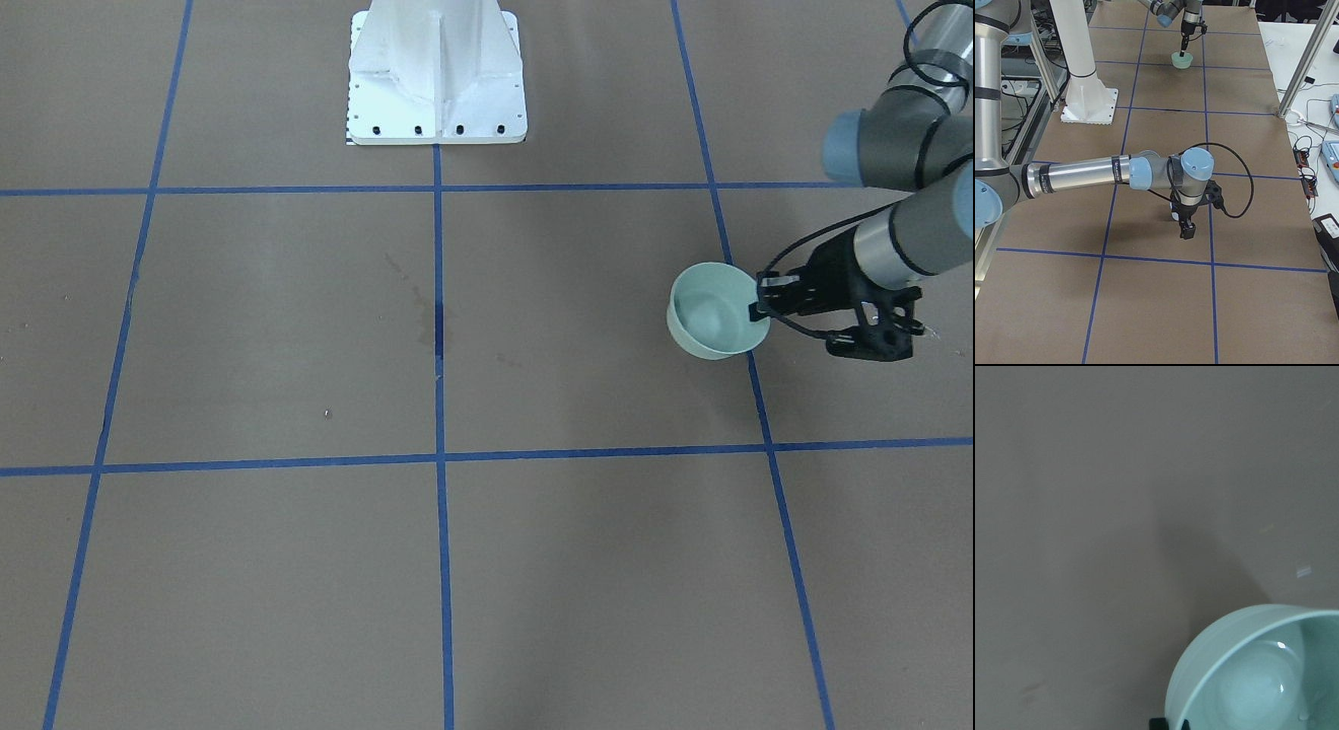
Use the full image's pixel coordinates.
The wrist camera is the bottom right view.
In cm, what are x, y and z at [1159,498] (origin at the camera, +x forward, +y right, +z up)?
(20.6, 0.2, 2.9)

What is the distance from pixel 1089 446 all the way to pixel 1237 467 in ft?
0.293

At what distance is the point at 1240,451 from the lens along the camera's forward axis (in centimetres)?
21.4

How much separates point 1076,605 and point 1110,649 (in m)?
0.036

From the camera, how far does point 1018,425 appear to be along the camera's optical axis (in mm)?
180

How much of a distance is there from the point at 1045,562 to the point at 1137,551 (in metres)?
0.053

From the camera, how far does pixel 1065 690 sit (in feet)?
0.695

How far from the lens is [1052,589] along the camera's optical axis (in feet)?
0.654

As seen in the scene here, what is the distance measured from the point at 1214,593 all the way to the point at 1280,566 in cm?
4.9

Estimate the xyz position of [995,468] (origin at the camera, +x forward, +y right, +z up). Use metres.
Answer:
(0.180, -0.084, 0.041)

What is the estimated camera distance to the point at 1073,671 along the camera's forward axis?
0.211 metres

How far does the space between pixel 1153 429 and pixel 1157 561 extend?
0.250 feet

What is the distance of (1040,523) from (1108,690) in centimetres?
11.2

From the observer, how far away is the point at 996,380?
17.3 cm

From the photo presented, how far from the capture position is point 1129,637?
21.7 cm

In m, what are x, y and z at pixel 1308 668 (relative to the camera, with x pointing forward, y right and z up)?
(0.207, 0.088, -0.070)

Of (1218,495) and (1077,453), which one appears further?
(1218,495)

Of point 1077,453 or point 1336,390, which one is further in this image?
point 1336,390

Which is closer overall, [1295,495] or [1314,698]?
[1314,698]

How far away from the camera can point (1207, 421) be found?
20.5cm

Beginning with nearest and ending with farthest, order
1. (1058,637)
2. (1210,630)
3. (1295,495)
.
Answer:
(1210,630)
(1058,637)
(1295,495)

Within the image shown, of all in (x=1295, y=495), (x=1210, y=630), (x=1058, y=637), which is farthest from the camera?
(x=1295, y=495)

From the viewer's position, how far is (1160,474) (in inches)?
8.02
